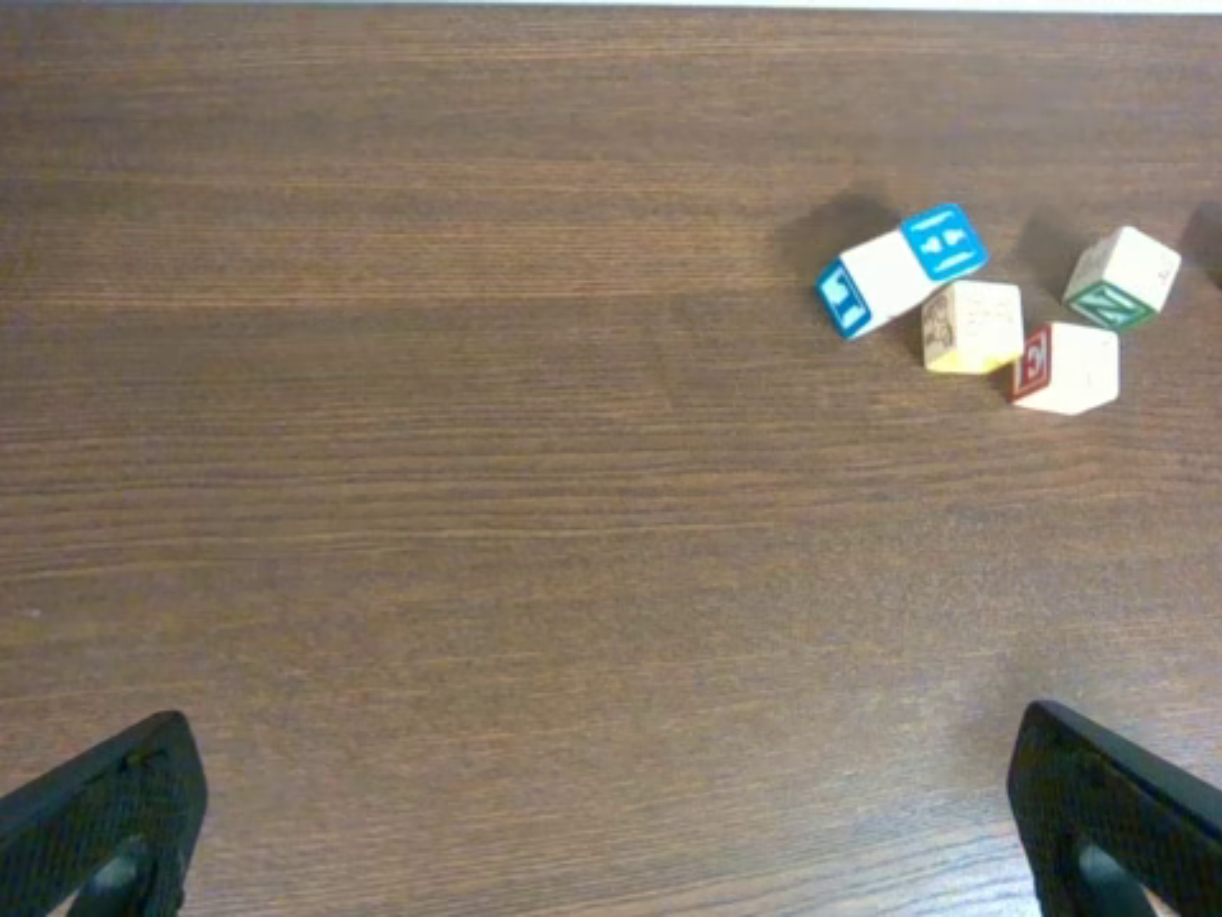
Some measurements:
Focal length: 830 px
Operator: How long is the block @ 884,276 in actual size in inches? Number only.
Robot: 2.7
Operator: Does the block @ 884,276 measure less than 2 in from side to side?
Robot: yes
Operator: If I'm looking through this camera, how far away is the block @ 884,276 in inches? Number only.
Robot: 13.7
